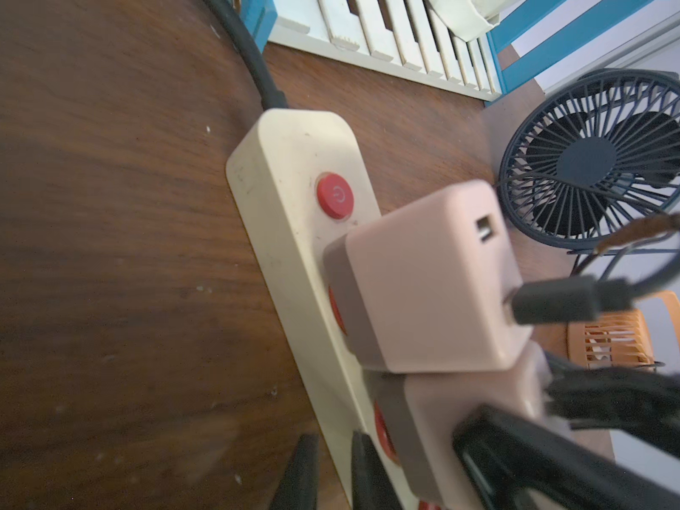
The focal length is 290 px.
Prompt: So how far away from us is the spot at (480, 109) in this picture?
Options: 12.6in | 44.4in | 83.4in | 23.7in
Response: 12.6in

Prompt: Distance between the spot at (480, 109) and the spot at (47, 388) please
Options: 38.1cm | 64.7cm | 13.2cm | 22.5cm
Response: 38.1cm

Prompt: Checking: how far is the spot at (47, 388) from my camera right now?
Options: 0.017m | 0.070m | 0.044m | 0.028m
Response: 0.070m

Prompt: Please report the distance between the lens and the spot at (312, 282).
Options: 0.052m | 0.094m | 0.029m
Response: 0.094m

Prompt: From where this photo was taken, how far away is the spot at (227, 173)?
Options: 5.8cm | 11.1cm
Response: 11.1cm

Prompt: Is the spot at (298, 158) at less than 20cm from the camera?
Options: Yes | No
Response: Yes

